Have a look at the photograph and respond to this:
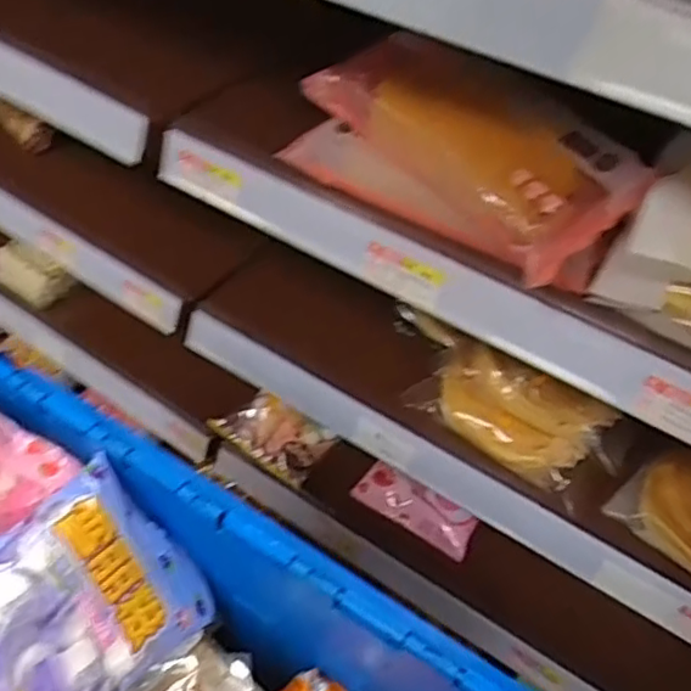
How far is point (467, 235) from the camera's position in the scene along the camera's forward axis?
1.590ft

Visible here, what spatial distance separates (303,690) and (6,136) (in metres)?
0.780

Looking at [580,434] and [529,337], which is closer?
[529,337]

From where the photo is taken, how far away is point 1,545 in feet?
1.595

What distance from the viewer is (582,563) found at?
63.3cm

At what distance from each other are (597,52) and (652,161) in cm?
11.6

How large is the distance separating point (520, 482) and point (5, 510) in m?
0.425

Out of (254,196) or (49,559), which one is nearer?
(49,559)

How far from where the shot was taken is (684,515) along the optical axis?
603 millimetres

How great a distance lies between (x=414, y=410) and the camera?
673mm

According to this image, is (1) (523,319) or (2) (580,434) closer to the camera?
(1) (523,319)

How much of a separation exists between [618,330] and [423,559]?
52.9cm

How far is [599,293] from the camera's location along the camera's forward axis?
0.458 m

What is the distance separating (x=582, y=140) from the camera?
0.433m

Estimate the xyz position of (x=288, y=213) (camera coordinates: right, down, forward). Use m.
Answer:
(-0.045, -0.104, 0.562)

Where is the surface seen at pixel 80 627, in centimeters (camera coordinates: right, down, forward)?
(-18.2, 19.4, 49.1)

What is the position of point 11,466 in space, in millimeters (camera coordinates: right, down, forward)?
(-252, 91, 539)

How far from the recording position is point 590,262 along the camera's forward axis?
467mm

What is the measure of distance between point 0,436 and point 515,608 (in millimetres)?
606

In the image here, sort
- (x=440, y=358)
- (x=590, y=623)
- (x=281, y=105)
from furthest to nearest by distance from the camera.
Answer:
(x=590, y=623)
(x=440, y=358)
(x=281, y=105)

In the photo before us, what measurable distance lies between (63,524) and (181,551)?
0.107 metres

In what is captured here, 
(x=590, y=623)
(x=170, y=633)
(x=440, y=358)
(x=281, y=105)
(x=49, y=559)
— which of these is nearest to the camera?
(x=49, y=559)

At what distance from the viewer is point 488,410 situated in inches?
25.76
